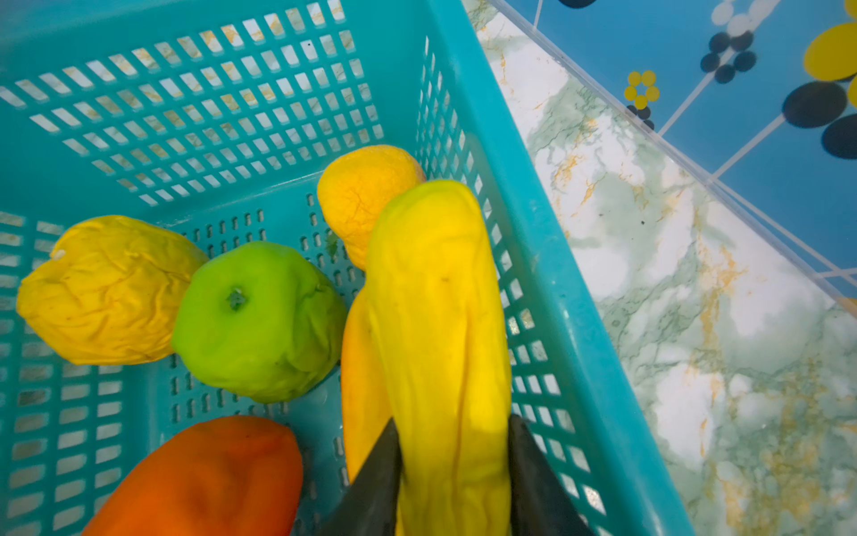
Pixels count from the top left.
To get the oblong yellow fruit located at (441, 302) sharp after focusing on the green fruit located at (259, 320), would the focus have to move farther out?
Answer: No.
Sorting objects by depth in ascending order, with depth measured from the camera, which comes last, the green fruit located at (259, 320) or the oblong yellow fruit located at (441, 302)?
Answer: The green fruit.
Which side edge of the image, left or right, would the green fruit located at (259, 320) reach first if pushed sideways along the shortest route out?
Answer: Left.
Because of the green fruit located at (259, 320), which side of the frame is the safe lane, right or left?
Answer: Right.
